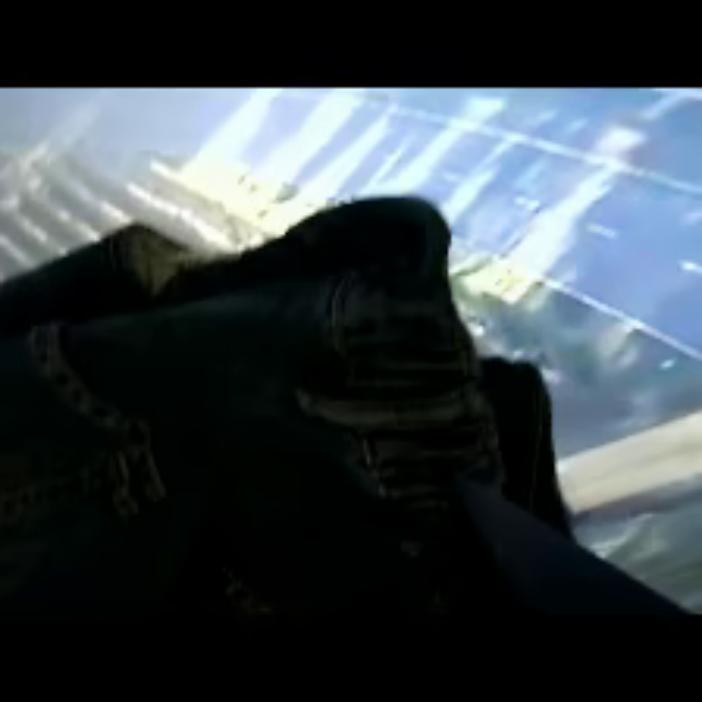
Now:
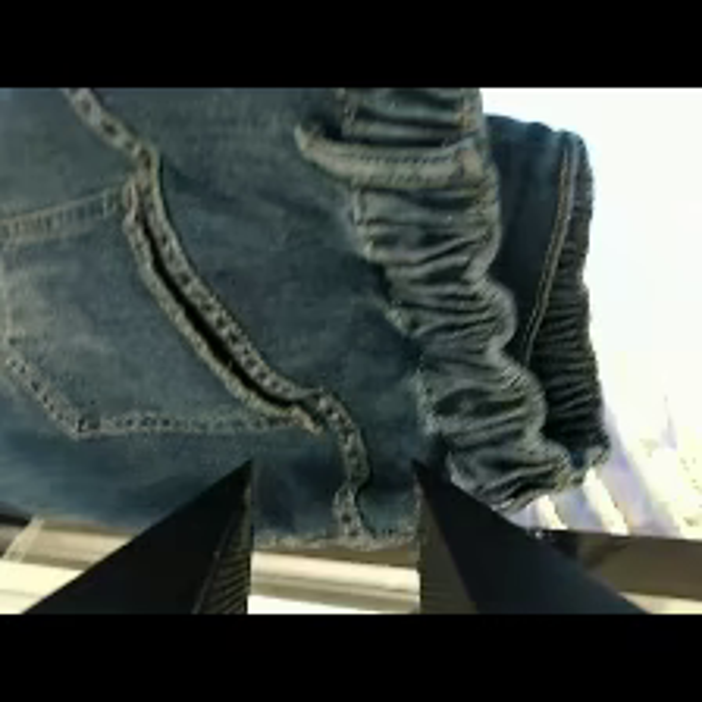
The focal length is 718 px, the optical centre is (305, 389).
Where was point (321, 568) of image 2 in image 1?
out of view
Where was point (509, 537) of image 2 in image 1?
on the gripper
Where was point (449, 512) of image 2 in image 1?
on the gripper
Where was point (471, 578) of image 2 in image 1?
on the gripper
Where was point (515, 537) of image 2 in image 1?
on the gripper
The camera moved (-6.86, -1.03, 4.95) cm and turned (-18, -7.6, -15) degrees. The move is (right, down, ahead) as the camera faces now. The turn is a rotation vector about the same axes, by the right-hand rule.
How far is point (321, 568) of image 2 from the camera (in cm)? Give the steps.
In image 1: out of view, so can't triangulate
Depth ≈ 38.3 cm
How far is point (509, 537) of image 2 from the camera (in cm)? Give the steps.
In image 1: it moves with the camera, so can't triangulate
Depth ≈ 12.5 cm
